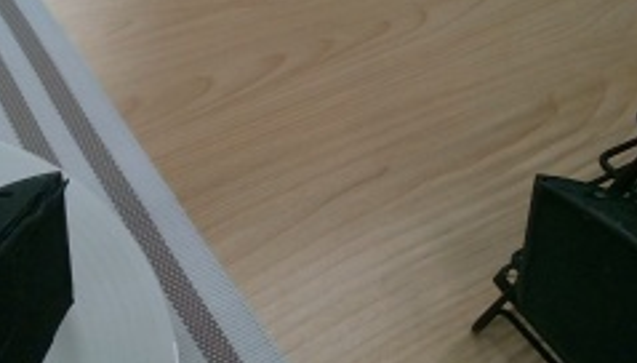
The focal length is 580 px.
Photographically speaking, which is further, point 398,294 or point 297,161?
point 297,161

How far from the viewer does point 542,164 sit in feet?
1.044

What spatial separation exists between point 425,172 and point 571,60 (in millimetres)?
160

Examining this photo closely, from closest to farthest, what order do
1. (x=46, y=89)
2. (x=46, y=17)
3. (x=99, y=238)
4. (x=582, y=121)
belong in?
(x=99, y=238), (x=46, y=89), (x=46, y=17), (x=582, y=121)

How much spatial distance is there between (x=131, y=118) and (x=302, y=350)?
13.9 centimetres

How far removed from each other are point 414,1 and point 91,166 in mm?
250

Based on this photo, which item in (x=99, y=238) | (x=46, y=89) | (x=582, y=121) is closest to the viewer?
(x=99, y=238)

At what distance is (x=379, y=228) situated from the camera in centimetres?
26.7

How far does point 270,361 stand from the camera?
214mm

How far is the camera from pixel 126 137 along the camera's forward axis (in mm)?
267

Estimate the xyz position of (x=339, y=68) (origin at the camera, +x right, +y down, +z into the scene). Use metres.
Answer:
(0.011, -0.065, 0.336)

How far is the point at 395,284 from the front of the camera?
0.818ft

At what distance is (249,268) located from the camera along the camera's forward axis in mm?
238

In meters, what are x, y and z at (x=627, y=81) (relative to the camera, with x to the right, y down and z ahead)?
(0.191, -0.063, 0.386)

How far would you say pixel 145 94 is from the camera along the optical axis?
288 mm

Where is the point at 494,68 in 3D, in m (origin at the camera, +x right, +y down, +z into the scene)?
(0.105, -0.069, 0.366)

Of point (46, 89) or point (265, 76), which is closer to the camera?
point (46, 89)

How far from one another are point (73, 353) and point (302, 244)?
0.108 m

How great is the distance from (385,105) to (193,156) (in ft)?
0.369

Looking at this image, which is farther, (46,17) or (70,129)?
(46,17)

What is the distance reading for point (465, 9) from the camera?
40.4 cm

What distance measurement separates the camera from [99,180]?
0.247 m

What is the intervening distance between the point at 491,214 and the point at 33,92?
0.758 ft
